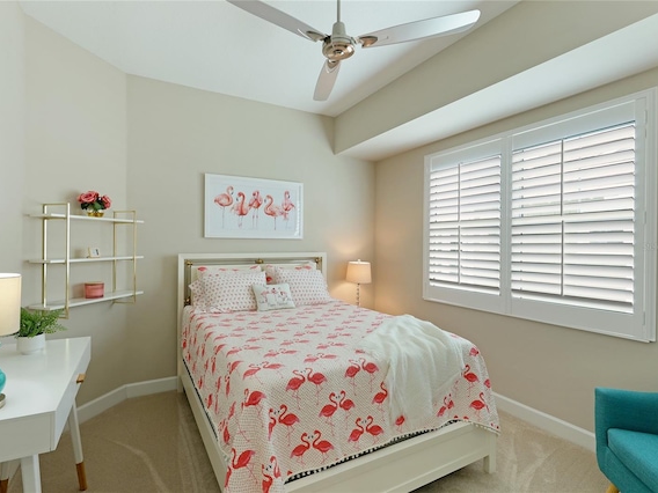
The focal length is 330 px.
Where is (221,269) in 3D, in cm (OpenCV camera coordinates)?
(-105, 22, 317)

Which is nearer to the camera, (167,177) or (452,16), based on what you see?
(452,16)

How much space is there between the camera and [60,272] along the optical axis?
2.38 m

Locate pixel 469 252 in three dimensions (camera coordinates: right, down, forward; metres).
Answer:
(1.31, 0.06, 3.19)

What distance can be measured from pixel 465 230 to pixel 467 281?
19.1 inches

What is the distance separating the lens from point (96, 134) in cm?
263

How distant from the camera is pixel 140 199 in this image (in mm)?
2959

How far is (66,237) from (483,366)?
9.43 ft

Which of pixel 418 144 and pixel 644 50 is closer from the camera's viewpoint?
pixel 644 50

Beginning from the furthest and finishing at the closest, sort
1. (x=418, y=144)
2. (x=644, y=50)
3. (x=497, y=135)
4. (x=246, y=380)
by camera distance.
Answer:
(x=418, y=144), (x=497, y=135), (x=644, y=50), (x=246, y=380)

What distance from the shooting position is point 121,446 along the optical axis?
2193 mm

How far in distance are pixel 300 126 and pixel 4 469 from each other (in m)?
3.61

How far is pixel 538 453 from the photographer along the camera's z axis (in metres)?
2.27

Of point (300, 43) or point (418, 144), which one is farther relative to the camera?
point (418, 144)

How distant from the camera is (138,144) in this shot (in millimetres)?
2949

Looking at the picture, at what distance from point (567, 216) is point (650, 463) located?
61.7 inches

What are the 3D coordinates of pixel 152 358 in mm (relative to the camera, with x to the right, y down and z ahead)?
(-1666, 1050, 3029)

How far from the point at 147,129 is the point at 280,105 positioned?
1.42 meters

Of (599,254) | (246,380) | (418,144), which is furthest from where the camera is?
(418,144)

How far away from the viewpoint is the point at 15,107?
199 centimetres

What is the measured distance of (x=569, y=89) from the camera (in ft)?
7.83

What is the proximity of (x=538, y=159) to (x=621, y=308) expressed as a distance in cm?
120

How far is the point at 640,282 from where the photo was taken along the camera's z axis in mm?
2157
